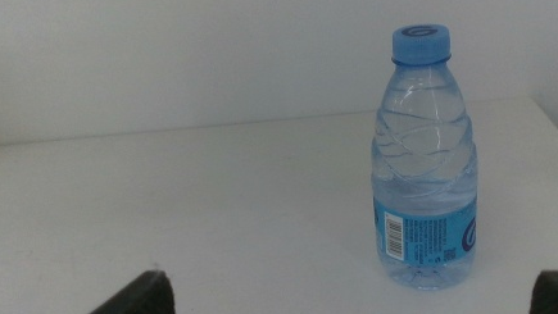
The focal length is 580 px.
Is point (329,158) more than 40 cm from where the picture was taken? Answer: Yep.
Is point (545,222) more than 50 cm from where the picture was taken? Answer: Nope.
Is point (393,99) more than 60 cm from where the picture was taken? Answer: Nope.
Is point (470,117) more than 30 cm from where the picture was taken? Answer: Yep.
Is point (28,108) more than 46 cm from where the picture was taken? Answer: Yep.
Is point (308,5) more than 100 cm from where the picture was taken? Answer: Nope.
